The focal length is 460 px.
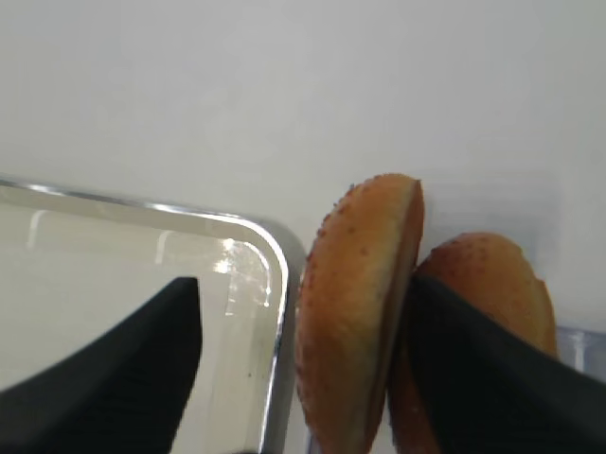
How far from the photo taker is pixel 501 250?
144 mm

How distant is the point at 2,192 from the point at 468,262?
0.215 meters

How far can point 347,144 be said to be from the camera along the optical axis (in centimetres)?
23.2

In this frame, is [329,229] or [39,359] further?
[39,359]

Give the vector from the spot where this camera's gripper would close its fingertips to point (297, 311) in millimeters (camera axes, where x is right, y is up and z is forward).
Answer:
(-2, -3, 7)

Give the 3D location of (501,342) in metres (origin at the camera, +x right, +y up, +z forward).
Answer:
(0.036, -0.024, 0.085)

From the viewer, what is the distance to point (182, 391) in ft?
0.349

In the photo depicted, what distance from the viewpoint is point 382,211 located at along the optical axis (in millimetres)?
125

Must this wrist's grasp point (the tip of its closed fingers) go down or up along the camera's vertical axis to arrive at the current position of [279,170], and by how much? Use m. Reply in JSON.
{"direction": "up", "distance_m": 0.046}

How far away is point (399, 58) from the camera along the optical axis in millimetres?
236

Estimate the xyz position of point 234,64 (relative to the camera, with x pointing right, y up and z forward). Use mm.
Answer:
(-37, 77, 242)

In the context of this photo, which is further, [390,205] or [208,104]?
[208,104]

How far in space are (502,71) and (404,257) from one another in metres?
0.150

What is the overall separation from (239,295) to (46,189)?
10.2cm

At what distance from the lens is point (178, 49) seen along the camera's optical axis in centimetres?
24.6

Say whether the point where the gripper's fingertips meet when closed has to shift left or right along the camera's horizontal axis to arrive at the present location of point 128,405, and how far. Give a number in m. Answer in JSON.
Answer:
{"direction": "left", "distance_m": 0.028}

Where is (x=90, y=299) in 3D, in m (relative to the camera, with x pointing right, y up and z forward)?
(-0.106, -0.043, 0.229)

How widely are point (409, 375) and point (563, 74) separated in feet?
0.566

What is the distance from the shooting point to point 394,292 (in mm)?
118

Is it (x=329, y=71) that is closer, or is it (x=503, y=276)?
(x=503, y=276)

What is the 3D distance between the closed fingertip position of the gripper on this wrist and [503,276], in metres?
0.059

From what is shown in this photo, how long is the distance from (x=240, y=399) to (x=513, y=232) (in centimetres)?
15.0

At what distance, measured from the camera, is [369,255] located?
115 mm

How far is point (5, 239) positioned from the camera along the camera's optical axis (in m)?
0.236

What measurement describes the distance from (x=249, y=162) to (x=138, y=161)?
57 mm
